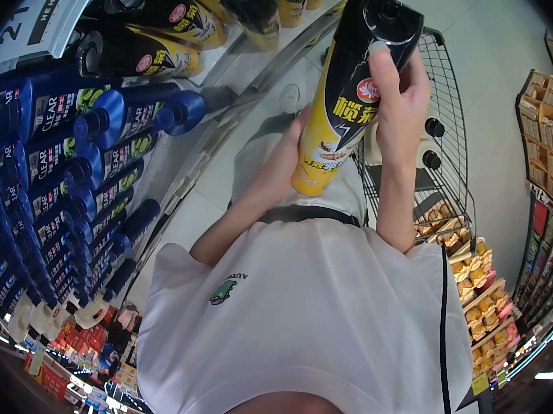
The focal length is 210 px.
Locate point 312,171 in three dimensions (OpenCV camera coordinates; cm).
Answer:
(4.9, -4.8, 28.8)

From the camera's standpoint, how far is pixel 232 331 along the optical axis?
186 millimetres

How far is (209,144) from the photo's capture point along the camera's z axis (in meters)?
0.839

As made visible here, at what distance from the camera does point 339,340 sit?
0.162m

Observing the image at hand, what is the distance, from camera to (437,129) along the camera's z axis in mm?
490

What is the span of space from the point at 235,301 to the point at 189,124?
10.69 inches

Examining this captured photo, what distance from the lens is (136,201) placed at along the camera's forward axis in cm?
52.8

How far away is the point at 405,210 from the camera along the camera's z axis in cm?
23.7

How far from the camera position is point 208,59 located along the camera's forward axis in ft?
1.119

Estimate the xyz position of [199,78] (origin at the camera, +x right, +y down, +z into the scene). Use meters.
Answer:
(-0.161, -0.272, 0.367)

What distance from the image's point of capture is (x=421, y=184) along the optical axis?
818 millimetres

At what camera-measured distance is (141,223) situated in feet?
1.734

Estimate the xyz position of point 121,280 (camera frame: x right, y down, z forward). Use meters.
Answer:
(-0.652, 0.309, 0.679)

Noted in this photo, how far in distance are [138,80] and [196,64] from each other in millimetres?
125

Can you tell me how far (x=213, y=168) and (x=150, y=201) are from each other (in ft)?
2.639
